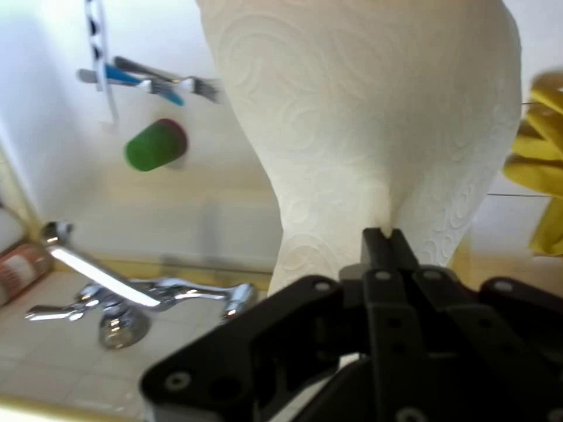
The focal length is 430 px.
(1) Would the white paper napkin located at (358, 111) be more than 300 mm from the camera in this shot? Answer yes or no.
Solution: no
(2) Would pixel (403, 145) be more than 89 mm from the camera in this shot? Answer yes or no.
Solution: yes
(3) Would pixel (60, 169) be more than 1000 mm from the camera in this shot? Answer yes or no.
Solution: no
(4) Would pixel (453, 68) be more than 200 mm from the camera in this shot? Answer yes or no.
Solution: no
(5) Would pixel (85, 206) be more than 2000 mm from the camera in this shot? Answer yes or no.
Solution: no
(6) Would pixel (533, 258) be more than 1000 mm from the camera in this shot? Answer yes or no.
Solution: no
